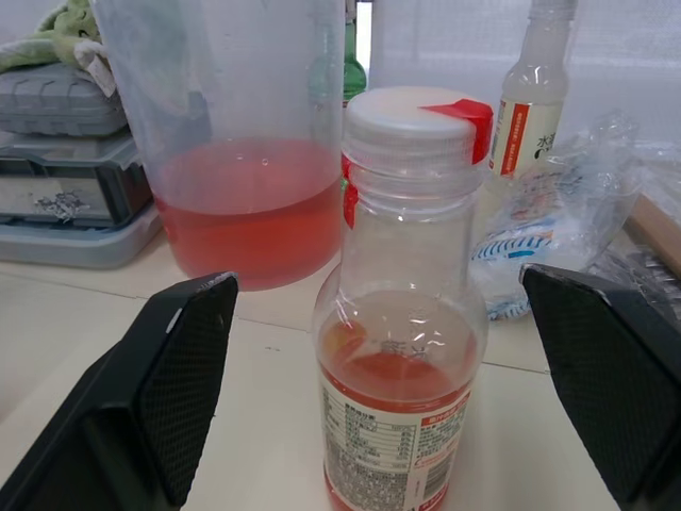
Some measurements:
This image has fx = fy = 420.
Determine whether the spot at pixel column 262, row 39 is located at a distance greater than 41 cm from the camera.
No
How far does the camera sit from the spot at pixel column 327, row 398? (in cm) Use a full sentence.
Relative to the camera, the spot at pixel column 327, row 398 sits at a depth of 15.2 cm.
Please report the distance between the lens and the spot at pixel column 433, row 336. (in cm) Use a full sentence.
The z-distance from the camera to the spot at pixel column 433, row 336 is 12.8 cm.
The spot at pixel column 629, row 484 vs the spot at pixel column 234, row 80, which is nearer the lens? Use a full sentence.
Between the spot at pixel column 234, row 80 and the spot at pixel column 629, row 484, the nearer to the camera turns out to be the spot at pixel column 629, row 484.
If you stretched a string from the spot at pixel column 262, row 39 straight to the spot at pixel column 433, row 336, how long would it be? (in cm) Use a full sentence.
A string stretched from the spot at pixel column 262, row 39 to the spot at pixel column 433, row 336 would measure 20.5 cm.
